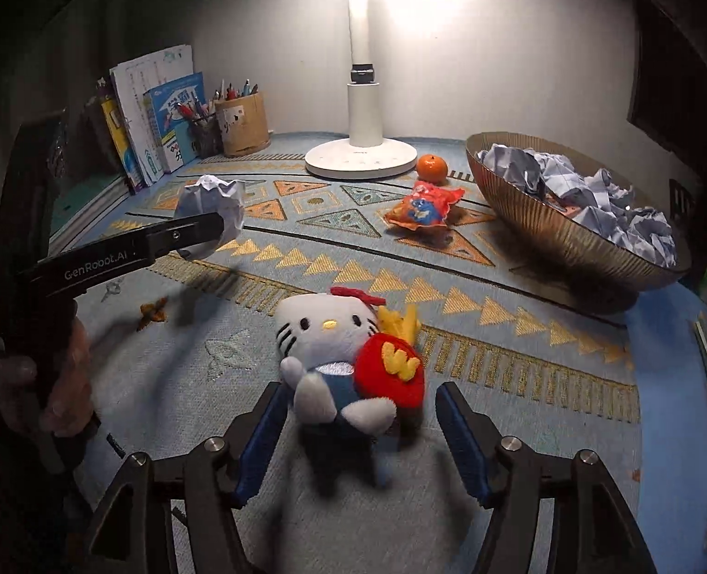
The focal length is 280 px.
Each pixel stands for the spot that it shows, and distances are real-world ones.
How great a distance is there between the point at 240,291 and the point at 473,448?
0.194 metres

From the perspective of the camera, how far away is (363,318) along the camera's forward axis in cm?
13.2

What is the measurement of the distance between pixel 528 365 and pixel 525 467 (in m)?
0.111

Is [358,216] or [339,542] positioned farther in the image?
[358,216]

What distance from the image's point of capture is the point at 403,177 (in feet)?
1.113

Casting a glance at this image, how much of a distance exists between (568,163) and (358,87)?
0.285m

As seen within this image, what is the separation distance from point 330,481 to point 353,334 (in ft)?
0.242

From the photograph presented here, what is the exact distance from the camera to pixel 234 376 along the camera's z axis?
158mm

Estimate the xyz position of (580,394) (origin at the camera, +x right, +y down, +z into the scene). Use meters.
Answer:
(0.145, 0.064, 0.128)

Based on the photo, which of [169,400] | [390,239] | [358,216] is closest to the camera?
[169,400]

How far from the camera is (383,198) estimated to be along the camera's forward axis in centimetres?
30.0

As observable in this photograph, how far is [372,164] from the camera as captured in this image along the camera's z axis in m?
0.335

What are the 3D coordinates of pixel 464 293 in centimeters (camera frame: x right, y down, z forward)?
(8.0, 0.4, 19.5)

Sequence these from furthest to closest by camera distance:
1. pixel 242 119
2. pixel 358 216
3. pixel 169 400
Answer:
pixel 242 119, pixel 358 216, pixel 169 400

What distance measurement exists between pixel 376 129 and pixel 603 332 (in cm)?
38.1

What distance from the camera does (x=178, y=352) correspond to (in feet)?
0.566

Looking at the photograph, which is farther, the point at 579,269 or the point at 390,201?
the point at 390,201

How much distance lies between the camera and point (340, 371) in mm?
112

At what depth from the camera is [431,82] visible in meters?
0.345

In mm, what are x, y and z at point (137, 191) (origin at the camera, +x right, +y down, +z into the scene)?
(-465, -221, 459)

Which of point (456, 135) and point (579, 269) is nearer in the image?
point (579, 269)

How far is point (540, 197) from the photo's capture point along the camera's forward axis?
0.632 feet

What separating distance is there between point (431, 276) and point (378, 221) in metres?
0.086
